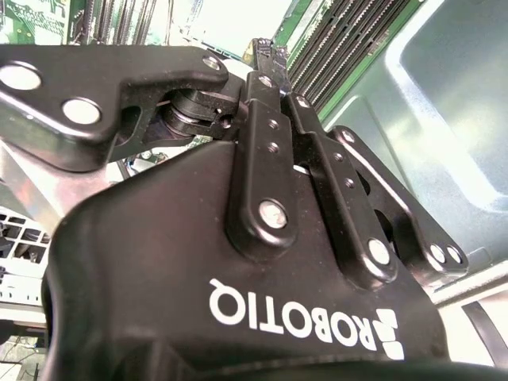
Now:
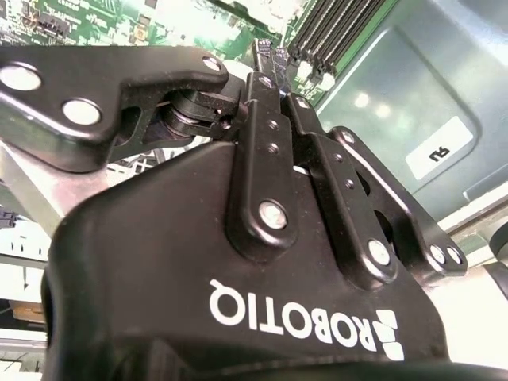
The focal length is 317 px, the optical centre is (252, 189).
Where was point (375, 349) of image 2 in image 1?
on the gripper
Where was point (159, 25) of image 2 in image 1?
hidden
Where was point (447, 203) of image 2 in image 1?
hidden
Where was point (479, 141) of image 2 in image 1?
hidden
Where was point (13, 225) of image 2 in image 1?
[0, 281]
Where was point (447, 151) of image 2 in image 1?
hidden
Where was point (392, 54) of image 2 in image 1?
[359, 123]
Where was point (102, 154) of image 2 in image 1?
on the gripper
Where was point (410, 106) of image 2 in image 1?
hidden
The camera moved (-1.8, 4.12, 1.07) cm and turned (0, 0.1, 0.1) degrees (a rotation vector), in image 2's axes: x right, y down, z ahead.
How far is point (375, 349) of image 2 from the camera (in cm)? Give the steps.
In image 1: it moves with the camera, so can't triangulate
Depth ≈ 6.8 cm
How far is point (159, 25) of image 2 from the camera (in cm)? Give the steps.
In image 1: hidden, so can't triangulate
Depth ≈ 20.3 cm
